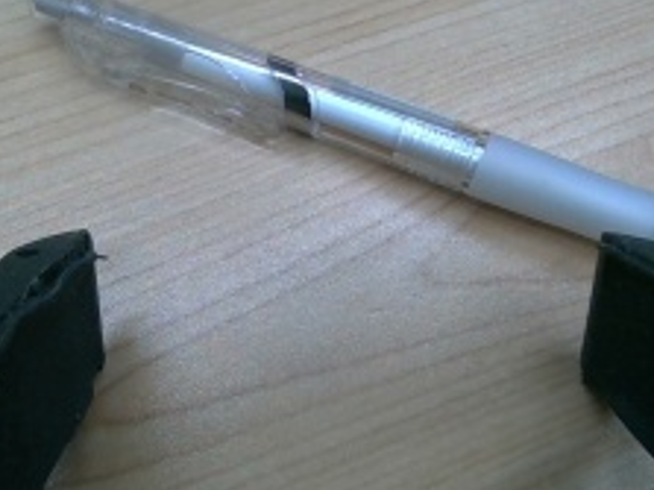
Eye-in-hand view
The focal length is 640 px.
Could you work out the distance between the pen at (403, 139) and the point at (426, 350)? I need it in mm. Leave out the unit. 38
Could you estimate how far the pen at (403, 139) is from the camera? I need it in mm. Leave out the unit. 118
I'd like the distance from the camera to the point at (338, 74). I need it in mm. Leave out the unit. 133
